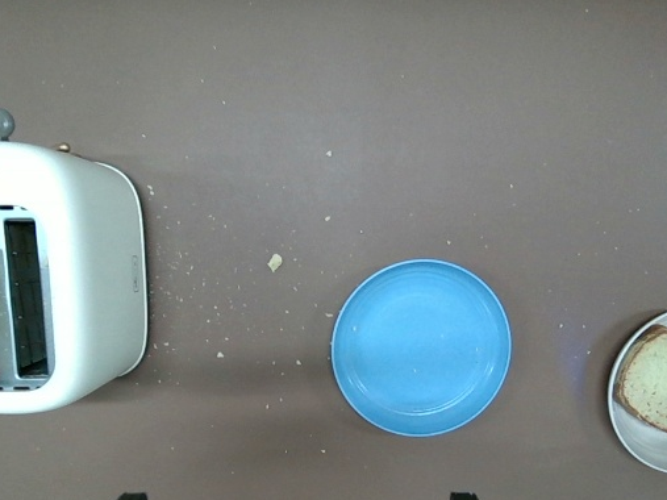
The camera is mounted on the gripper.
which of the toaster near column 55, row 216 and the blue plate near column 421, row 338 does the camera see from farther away blue plate
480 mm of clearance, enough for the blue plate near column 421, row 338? Yes.
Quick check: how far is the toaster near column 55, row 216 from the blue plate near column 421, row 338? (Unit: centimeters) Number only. 38.0
